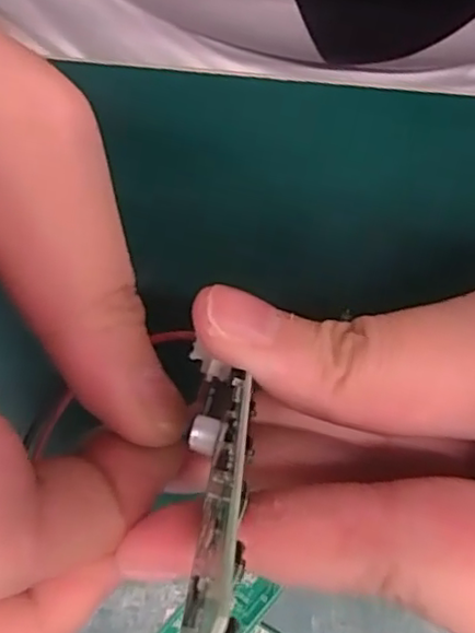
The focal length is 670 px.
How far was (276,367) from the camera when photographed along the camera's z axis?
103 millimetres

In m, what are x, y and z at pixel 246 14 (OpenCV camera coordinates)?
(0.004, -0.116, 0.266)

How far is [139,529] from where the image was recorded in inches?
4.02

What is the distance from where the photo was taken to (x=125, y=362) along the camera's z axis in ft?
0.361

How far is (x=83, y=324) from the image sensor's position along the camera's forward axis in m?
0.110

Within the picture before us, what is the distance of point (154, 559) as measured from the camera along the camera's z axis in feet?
0.326

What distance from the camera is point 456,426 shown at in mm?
95

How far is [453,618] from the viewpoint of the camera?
8.6cm

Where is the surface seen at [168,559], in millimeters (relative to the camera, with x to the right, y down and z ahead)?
(-10, 36, 98)

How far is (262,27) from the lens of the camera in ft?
0.887

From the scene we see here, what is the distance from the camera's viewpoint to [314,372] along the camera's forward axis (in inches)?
4.03

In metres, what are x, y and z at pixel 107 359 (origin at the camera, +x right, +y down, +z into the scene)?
(-0.021, 0.007, 0.109)
